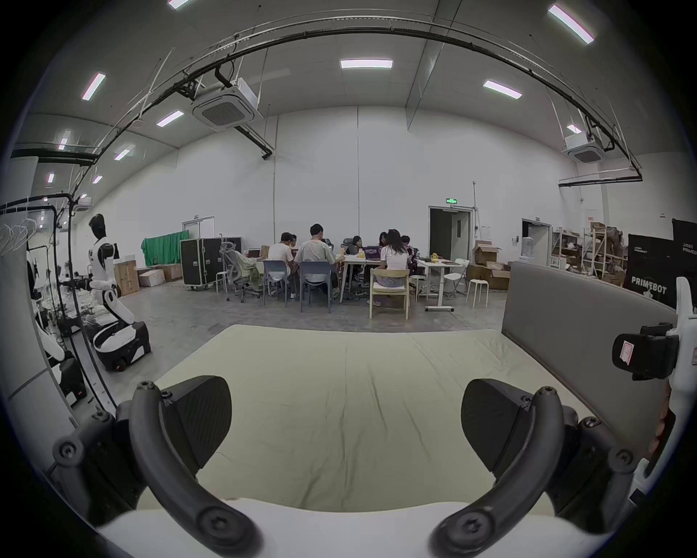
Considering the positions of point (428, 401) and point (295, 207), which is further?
point (295, 207)

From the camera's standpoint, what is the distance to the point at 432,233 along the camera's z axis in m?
6.505

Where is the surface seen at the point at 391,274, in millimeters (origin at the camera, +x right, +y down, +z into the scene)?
(571, -70, 2727)

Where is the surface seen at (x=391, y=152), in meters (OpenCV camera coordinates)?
(1.287, -3.832, 5.340)

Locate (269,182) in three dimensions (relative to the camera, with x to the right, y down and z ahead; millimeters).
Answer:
(-2459, -3062, 5705)

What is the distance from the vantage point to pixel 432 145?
5196mm

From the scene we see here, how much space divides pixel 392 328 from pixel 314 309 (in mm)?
1361

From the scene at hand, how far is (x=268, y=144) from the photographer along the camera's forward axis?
5043 millimetres

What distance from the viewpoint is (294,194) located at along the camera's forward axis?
226.69 inches

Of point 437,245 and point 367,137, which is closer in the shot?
point 367,137

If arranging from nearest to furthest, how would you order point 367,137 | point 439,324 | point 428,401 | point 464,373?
point 428,401 < point 464,373 < point 439,324 < point 367,137

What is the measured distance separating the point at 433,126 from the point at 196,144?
8.670 meters

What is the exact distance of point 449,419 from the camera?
58.0 centimetres

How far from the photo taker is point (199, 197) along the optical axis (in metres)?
5.878

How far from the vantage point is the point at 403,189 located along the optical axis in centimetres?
555.8

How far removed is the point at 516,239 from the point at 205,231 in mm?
10974

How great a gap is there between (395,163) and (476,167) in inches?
108.86

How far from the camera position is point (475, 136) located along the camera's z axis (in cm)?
495.7

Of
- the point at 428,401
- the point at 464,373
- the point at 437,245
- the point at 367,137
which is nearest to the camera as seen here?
the point at 428,401

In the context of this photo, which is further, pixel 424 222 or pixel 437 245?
pixel 437 245

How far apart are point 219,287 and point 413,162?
21.406 feet

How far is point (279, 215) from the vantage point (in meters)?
5.903

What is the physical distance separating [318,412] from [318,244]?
8.529 ft
